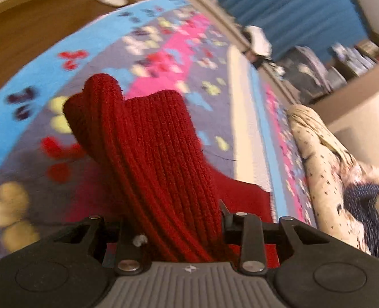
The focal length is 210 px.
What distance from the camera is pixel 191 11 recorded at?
3.624 ft

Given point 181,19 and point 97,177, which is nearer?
point 97,177

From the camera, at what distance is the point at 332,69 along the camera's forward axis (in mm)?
2240

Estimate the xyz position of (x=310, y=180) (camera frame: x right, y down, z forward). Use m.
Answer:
(0.714, 0.158, 1.107)

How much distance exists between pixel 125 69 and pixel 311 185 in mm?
1137

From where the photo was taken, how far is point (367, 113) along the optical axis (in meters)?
1.924

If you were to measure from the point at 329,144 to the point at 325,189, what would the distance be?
463 mm

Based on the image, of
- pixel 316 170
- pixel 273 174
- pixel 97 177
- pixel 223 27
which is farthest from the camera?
pixel 223 27

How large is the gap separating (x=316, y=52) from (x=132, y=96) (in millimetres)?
2917

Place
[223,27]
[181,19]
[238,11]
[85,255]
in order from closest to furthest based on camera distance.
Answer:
[85,255], [181,19], [223,27], [238,11]

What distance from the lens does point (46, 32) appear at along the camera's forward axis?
84.0 centimetres

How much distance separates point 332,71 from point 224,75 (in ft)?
7.784

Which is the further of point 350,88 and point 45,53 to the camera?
point 350,88

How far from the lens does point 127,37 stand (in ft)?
1.505

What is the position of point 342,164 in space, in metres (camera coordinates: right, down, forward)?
(1.143, 0.081, 1.300)

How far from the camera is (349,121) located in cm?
210.3

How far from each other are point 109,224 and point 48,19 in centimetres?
139.2

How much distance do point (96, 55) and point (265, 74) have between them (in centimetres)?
206.3

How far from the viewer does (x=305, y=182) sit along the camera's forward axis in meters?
1.110

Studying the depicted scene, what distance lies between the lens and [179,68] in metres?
0.578

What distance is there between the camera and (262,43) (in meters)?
1.853

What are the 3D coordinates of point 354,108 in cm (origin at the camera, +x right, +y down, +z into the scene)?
(209.0, -57.3, 205.8)

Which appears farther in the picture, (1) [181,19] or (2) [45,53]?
(1) [181,19]
